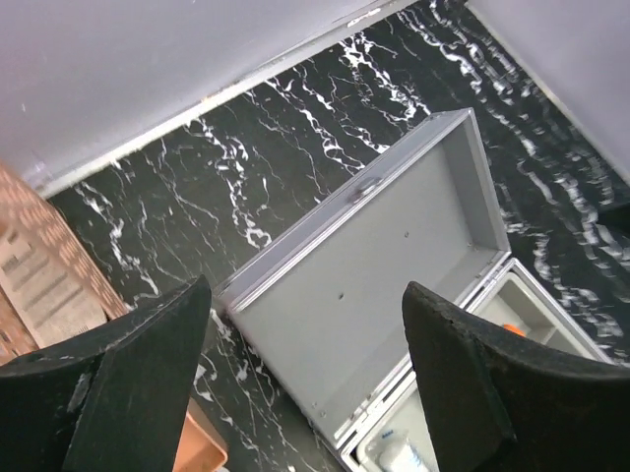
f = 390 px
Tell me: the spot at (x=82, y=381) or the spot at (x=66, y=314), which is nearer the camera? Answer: The spot at (x=82, y=381)
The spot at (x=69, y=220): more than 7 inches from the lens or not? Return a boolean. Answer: True
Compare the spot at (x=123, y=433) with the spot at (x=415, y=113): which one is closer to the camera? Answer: The spot at (x=123, y=433)
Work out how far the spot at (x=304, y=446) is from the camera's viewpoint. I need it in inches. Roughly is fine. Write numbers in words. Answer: Sixteen inches
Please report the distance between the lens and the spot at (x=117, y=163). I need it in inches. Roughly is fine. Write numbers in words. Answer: Eighteen inches
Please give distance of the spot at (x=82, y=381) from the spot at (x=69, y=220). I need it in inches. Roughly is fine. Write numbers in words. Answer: Seventeen inches
